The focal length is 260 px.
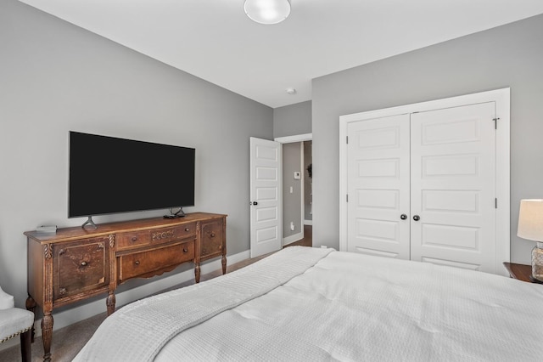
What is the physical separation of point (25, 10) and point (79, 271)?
84.7 inches

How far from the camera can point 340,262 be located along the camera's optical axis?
1913 millimetres

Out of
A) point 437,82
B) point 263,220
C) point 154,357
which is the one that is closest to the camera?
point 154,357

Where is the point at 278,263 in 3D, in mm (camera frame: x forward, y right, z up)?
(1823, 50, -568)

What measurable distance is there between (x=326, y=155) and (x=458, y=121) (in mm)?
1464

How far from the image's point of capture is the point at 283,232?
17.4 feet

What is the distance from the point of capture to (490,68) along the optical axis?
8.23 feet

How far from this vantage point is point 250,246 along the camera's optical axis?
4.40 meters

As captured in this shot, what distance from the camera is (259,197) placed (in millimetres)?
4496

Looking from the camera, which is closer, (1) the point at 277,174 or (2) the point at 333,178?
(2) the point at 333,178

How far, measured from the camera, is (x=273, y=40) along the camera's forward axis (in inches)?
104

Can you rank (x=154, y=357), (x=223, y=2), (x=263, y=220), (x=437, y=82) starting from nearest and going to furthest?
(x=154, y=357) < (x=223, y=2) < (x=437, y=82) < (x=263, y=220)

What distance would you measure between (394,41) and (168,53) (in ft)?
7.93

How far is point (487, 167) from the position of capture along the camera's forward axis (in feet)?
8.16

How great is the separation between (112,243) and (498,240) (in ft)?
11.4

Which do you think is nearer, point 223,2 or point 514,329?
point 514,329

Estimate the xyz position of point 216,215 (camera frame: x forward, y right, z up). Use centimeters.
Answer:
(328, -68, -43)

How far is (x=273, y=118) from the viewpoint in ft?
16.4

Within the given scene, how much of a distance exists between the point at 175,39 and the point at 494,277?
10.6 feet

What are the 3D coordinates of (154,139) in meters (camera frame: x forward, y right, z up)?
(3.12, -1.38, 0.49)

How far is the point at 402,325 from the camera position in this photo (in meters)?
1.06

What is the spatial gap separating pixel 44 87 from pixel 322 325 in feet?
9.27

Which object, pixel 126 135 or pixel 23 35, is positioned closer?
pixel 23 35
